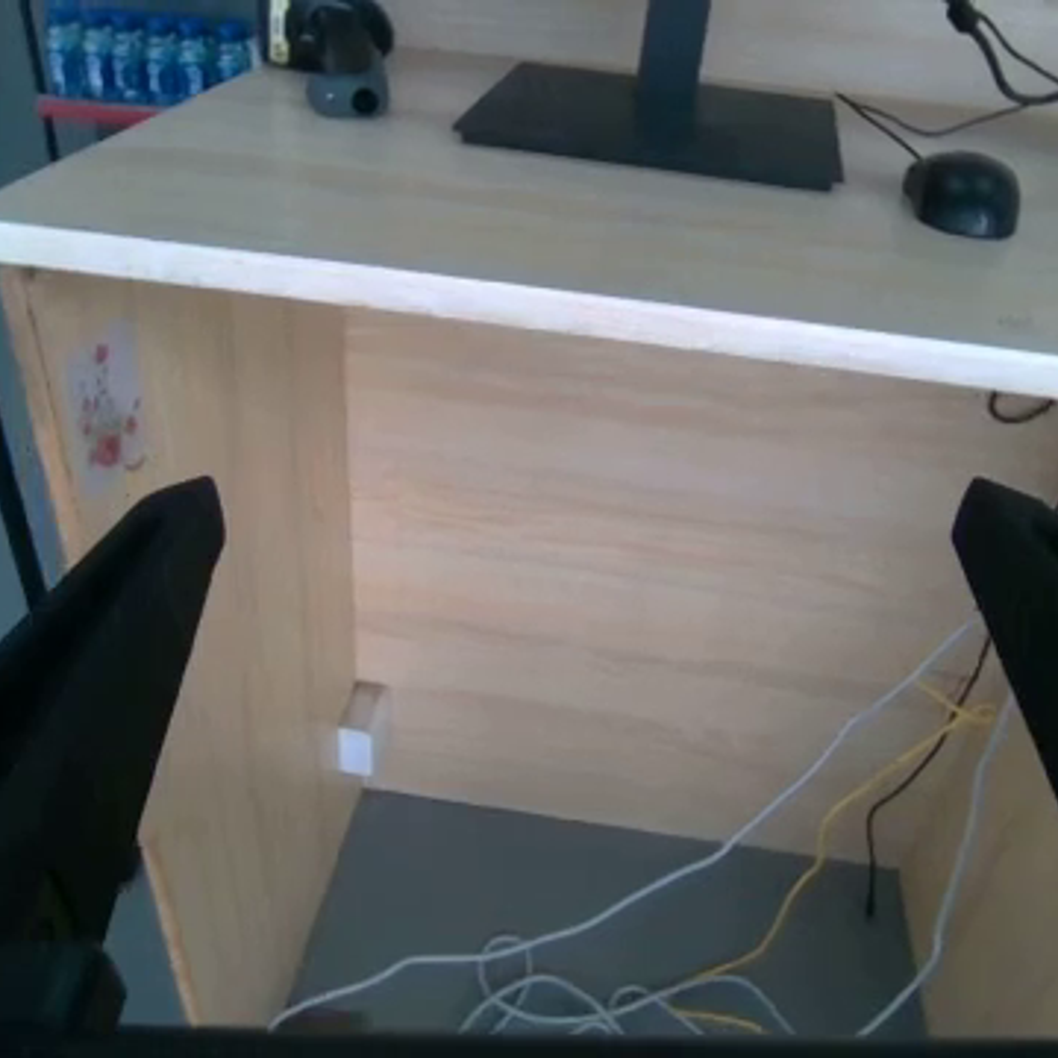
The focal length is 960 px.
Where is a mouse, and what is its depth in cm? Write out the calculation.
Pixel: (959, 186)
Edges: (903, 185), (1019, 202)
Apparent size = √((1019 - 903)² + (202 - 185)²) = 117 px
Real size ≈ 5.8 cm
Depth = focal length × real size / apparent size = 960 × 5.8 / 117 = 47.6 cm
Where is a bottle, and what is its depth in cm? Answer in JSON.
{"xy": [163, 45], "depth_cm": 125.8}
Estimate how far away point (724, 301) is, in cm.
37.2
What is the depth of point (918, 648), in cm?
96.9
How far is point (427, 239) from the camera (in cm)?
40.1
